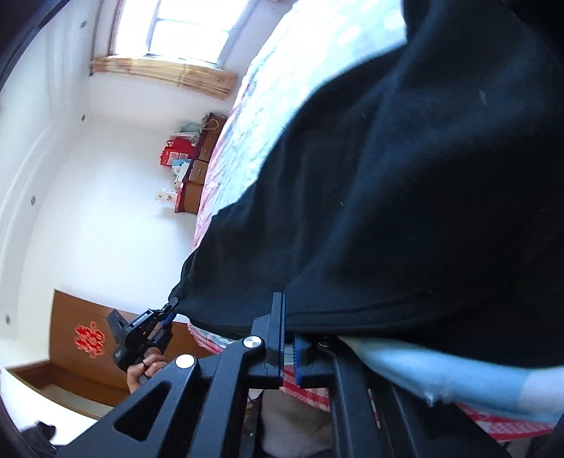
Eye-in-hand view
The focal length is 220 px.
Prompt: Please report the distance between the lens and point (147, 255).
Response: 1.92 metres

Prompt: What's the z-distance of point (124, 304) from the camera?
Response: 1.64 metres

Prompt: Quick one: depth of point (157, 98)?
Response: 1.88 metres

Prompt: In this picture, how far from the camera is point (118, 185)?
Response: 1.94 metres

